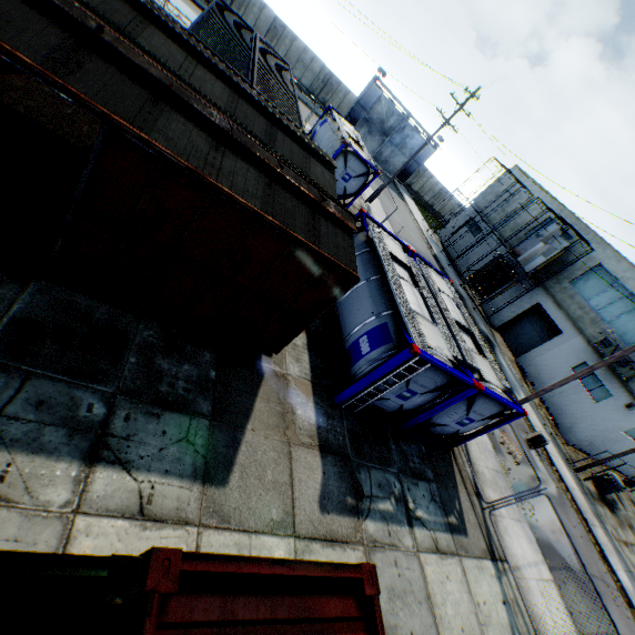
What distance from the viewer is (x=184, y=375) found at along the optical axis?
7.45 meters

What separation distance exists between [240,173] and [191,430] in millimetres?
4940

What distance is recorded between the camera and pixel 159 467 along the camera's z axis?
5.99 meters

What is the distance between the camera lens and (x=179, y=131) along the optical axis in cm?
587

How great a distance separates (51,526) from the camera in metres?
4.61

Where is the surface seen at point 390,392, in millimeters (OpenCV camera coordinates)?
(2028, 2107, 9976)

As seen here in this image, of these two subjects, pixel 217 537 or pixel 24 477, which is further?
pixel 217 537

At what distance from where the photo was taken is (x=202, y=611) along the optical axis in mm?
2772

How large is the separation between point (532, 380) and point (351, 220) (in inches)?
1022

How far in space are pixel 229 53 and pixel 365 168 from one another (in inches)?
374

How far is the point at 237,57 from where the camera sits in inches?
599

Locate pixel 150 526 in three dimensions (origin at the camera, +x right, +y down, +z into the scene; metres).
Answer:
(-2.60, 3.26, 5.38)

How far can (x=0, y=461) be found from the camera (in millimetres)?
4659

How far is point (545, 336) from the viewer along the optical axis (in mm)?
28771

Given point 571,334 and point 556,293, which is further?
point 556,293

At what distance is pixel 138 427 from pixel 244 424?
2.27 metres

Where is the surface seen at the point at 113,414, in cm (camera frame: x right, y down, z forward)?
(-353, 169, 601)

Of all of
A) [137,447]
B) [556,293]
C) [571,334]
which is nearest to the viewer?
[137,447]

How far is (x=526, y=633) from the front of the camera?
994 cm

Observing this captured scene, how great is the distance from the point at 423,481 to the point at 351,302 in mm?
5975

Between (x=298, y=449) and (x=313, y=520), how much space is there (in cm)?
153

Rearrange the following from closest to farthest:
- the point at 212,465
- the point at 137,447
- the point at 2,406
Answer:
the point at 2,406
the point at 137,447
the point at 212,465
